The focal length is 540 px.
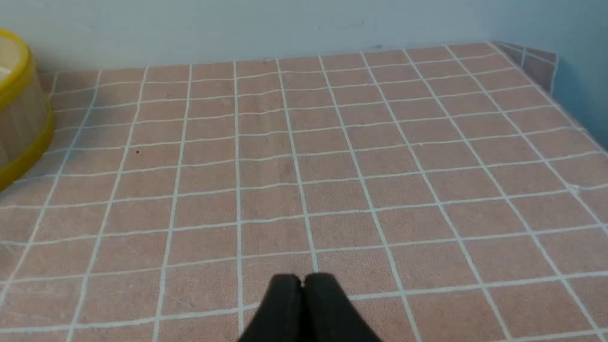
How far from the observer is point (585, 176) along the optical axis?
1.383 ft

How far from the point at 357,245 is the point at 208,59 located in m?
0.342

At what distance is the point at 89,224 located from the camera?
37.0 cm

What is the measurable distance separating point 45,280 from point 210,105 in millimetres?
244

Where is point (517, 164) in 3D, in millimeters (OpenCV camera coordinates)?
(166, -5, 434)

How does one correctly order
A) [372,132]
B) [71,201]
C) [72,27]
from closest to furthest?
[71,201] < [372,132] < [72,27]

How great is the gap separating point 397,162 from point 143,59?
0.326 metres

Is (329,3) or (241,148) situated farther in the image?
(329,3)

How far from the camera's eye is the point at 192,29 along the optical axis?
58.8 centimetres

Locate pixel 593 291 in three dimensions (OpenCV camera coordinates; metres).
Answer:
(0.169, 0.070, 0.327)

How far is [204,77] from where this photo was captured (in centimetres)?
57.1

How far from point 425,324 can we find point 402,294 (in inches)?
0.92

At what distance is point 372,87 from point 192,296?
31.0 centimetres

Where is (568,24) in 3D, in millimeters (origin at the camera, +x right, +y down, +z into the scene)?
(305, -170, 647)

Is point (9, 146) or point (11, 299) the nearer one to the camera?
point (11, 299)

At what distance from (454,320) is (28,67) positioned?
1.256 feet

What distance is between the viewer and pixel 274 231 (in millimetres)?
365

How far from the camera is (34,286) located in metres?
0.322

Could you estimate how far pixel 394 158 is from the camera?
44.1cm

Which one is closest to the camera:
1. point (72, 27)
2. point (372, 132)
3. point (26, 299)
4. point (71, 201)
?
point (26, 299)

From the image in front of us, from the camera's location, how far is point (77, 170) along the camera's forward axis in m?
0.426

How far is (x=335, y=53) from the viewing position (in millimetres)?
624

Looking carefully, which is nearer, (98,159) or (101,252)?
(101,252)
